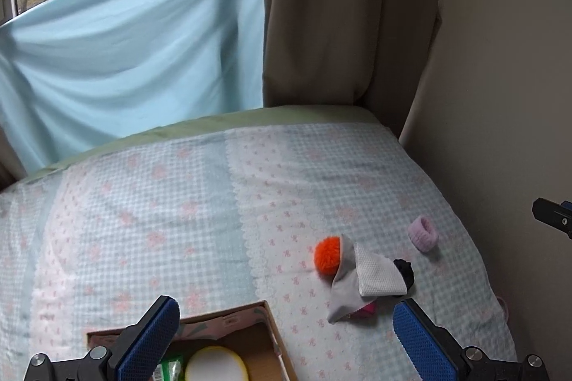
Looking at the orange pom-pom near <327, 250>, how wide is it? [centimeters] It's about 5.0 cm across.
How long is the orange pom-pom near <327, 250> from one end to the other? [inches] That's around 2.7 in.
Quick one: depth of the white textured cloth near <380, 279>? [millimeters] Maybe 436 mm.
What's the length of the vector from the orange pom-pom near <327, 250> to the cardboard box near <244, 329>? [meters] That's roughly 0.206 m.
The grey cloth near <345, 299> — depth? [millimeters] Approximately 433 mm.
